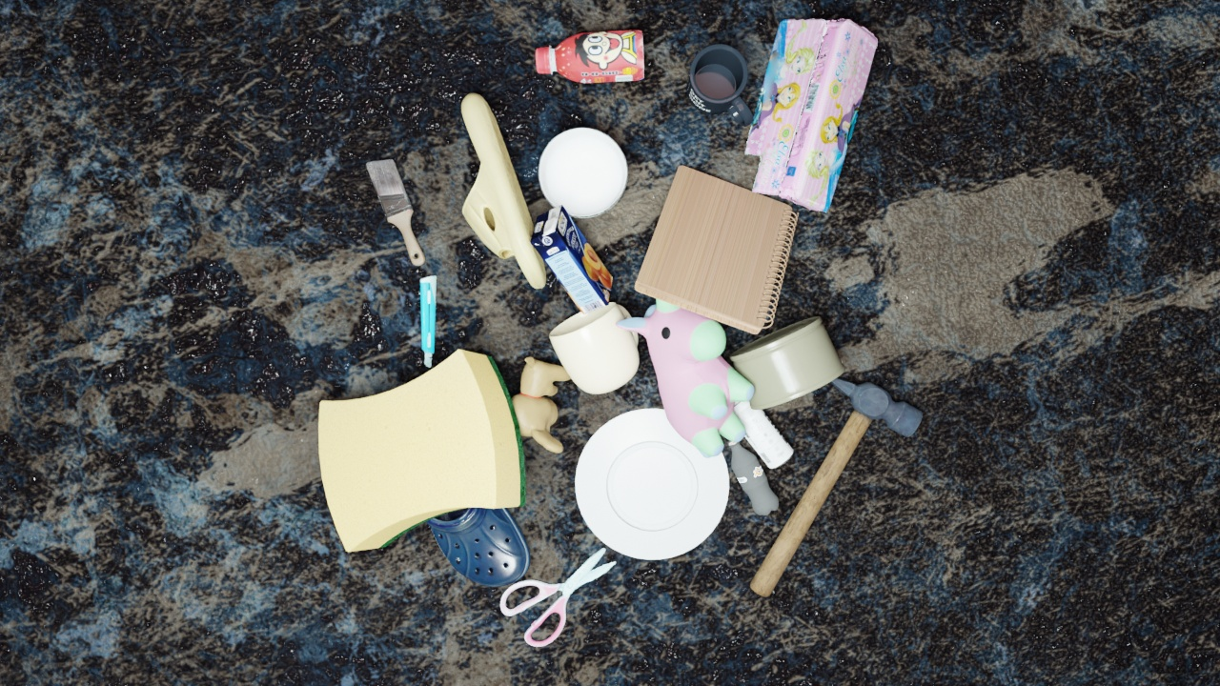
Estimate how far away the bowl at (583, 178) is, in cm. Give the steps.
Edges: (583, 127), (583, 218)
Real span across the line of sight ≈ 11.7 cm
Apparent span = 218 − 127 = 91 px
Focal length ≈ 870 px
Depth = focal length × real span ÷ apparent span = 870 × 11.7 ÷ 91 = 111.9 cm
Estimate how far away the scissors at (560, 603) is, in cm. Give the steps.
Edges: (524, 636), (615, 561)
Real span across the line of sight ≈ 16.2 cm
Apparent span = √((615 − 524)² + (636 − 561)²) = 118 px
Depth = focal length × real span ÷ apparent span = 870 × 16.2 ÷ 118 = 119.4 cm
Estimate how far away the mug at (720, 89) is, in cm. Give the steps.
Edges: (720, 44), (720, 113)
Real span across the line of sight ≈ 8.8 cm
Apparent span = 113 − 44 = 69 px
Depth = focal length × real span ÷ apparent span = 870 × 8.8 ÷ 69 = 111.0 cm
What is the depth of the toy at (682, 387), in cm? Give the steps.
Edges: (656, 301), (732, 444)
Real span across the line of sight ≈ 20.5 cm
Apparent span = √((732 − 656)² + (444 − 301)²) = 162 px
Depth = focal length × real span ÷ apparent span = 870 × 20.5 ÷ 162 = 110.1 cm
